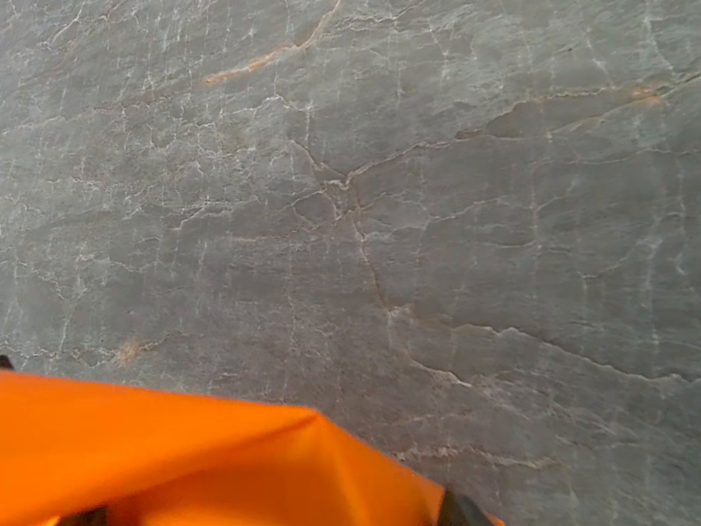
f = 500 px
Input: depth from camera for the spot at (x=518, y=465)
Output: 189 mm.
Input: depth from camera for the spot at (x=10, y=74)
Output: 431 mm.
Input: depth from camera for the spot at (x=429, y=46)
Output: 252 mm.
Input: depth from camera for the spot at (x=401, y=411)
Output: 208 mm.
